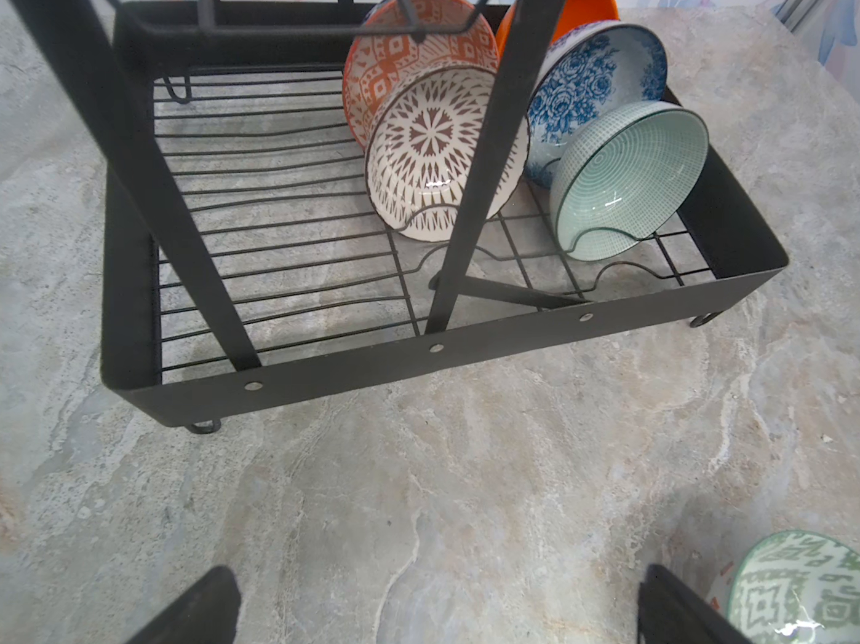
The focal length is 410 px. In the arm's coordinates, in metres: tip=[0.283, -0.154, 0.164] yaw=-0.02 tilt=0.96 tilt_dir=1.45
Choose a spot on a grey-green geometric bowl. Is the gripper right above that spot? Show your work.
Grey-green geometric bowl: at (836, 624)
Where the gripper would land: (395, 585)
Offset right in the image ≈ 0.249 m
Offset up in the image ≈ -0.021 m
Image right, in the arm's axes = (cos(yaw), sin(yaw)) = (cos(-0.02), sin(-0.02)) = (1.000, -0.020)
Image up, in the arm's axes = (-sin(yaw), cos(yaw)) = (0.020, 1.000)
Move = offset right × image right + offset up × image up = 0.249 × (1.000, -0.020) + (-0.021) × (0.020, 1.000) = (0.249, -0.026) m
Goal = tip + move = (0.283, -0.154) + (0.249, -0.026) = (0.532, -0.180) m
Distance to move = √(0.249² + (-0.026)²) = 0.250 m
Lined up (within 0.02 m)? 0.250 ≥ 0.02, so no
